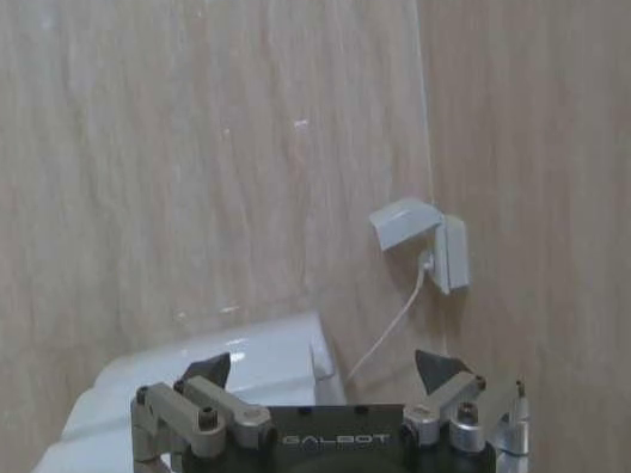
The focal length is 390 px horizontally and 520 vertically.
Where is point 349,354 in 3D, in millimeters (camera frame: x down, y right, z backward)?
(182, 70, -797)

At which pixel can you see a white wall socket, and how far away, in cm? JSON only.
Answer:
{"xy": [441, 258], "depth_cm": 66.4}

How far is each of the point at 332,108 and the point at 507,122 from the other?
0.349 meters

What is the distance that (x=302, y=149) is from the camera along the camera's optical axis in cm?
77.9

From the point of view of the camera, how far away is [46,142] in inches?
31.47

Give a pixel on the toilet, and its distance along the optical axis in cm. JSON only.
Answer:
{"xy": [265, 366], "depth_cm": 57.4}

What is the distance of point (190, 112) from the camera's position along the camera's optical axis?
30.93 inches

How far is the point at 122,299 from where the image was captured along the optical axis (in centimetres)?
81.2

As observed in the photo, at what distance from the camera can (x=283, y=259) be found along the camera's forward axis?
0.784 m

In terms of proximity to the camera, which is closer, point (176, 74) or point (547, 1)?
point (547, 1)

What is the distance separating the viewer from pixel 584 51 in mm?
389

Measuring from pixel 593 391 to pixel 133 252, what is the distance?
2.596 ft

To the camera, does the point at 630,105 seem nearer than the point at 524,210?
Yes

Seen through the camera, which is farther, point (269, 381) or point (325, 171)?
point (325, 171)

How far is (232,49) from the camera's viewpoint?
78.0 centimetres

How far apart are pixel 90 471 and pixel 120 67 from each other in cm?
58.8

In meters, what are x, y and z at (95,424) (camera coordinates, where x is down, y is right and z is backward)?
(0.197, -0.308, -0.528)

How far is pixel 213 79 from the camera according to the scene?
78.2cm

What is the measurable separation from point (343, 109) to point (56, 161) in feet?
1.983
